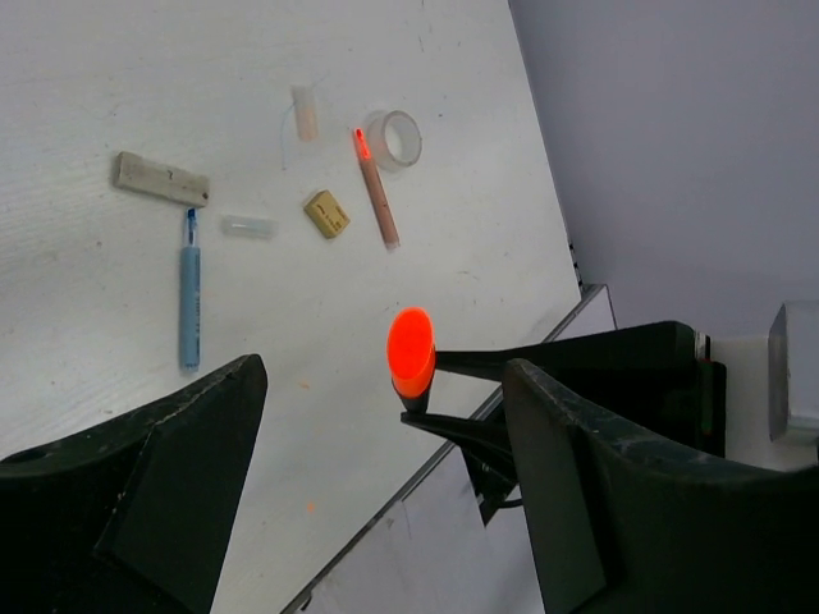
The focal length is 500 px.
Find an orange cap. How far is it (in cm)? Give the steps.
Position in the image: (410, 352)
Endpoints: (387, 353), (435, 353)
Apparent size = 435 − 387 = 48 px
Real size ≈ 1.8 cm
Depth = focal length × real size ÷ apparent size = 500 × 1.8 ÷ 48 = 18.8 cm
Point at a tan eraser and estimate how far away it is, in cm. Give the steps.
Position in the image: (326, 212)
Endpoints: (312, 196), (341, 232)
Apparent size = √((341 − 312)² + (232 − 196)²) = 46 px
Real size ≈ 3.6 cm
Depth = focal length × real size ÷ apparent size = 500 × 3.6 ÷ 46 = 39.1 cm
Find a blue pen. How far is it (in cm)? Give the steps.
Position in the image: (190, 288)
Endpoints: (190, 209), (190, 371)
Apparent size = 371 − 209 = 162 px
Real size ≈ 10.6 cm
Depth = focal length × real size ÷ apparent size = 500 × 10.6 ÷ 162 = 32.7 cm
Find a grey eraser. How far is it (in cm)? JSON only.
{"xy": [160, 179], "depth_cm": 30.7}
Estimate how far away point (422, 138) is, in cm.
48.7
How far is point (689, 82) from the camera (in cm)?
56.9
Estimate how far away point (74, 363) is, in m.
0.283
